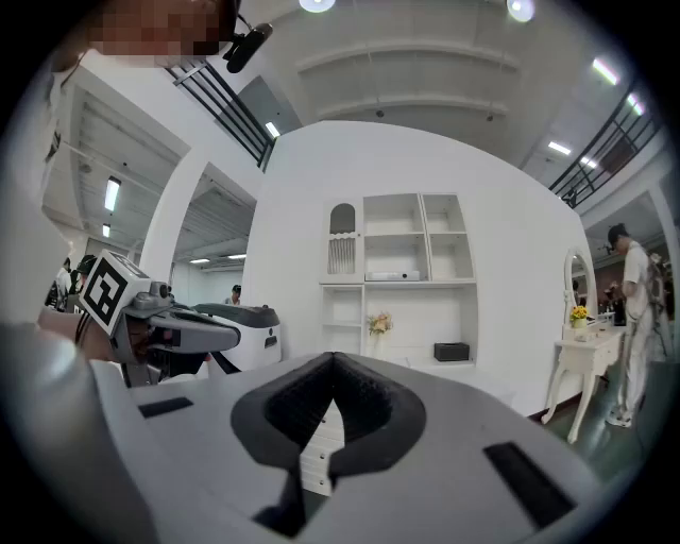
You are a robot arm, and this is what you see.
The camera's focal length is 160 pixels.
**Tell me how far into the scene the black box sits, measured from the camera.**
Approximately 2.7 ft.

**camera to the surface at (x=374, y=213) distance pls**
Approximately 4.1 ft.

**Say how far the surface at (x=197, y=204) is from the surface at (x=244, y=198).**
Approximately 3.7 ft.

